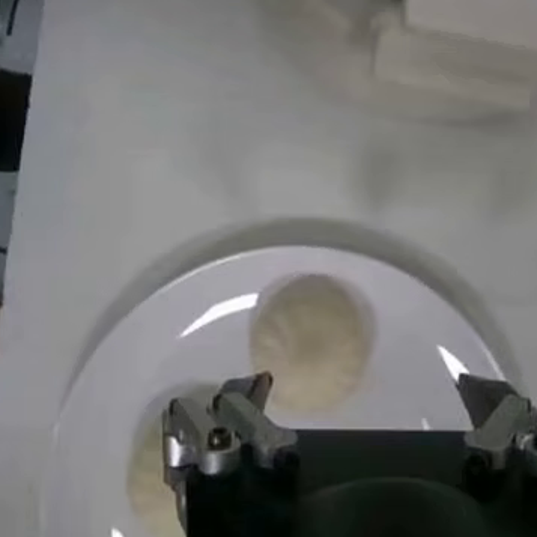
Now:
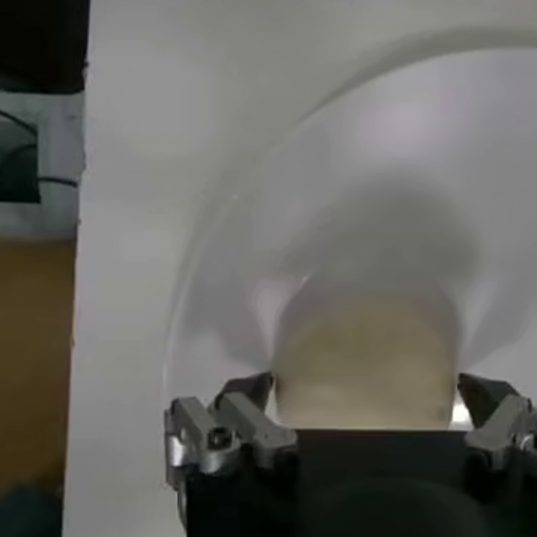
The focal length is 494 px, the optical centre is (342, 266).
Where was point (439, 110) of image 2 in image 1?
[260, 274]
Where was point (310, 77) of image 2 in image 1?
[174, 242]
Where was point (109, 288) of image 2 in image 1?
[11, 392]
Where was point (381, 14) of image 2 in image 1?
[227, 200]
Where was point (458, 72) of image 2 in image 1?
[272, 250]
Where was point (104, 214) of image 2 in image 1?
[12, 336]
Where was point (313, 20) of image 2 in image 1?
[179, 201]
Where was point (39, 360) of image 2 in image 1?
out of view
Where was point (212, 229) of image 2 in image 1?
[90, 355]
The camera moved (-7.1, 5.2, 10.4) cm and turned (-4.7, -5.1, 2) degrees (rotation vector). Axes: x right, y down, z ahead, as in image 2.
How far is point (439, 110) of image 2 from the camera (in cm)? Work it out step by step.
In image 1: (260, 274)
Lens distortion: small
Without the rotation = (260, 274) rotated by (4.7, 5.1, -2) degrees = (304, 236)
Parallax in x = 304 − 439 = -135 px
Pixels from centre = 304 − 342 = -38 px
Depth = (focal length × move right − pixels from centre × move ahead) / parallax = (494 × (-7.1) − (-38) × 10.4) / (-135) = (-3507.4 − (-395.2)) / (-135) = -3112.2 / (-135) = 23.1 cm
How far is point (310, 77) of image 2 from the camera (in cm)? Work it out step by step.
In image 1: (174, 242)
Lens distortion: small
Without the rotation = (174, 242) rotated by (4.7, 5.1, -2) degrees = (219, 207)
Parallax in y = 207 − 77 = 130 px
Pixels from centre = 207 − 266 = -59 px
Depth = (focal length × move down − pixels from centre × move ahead) / parallax = (494 × 5.2 − (-59) × 10.4) / 130 = (2568.8 − (-613.6)) / 130 = 3182.4 / 130 = 24.5 cm
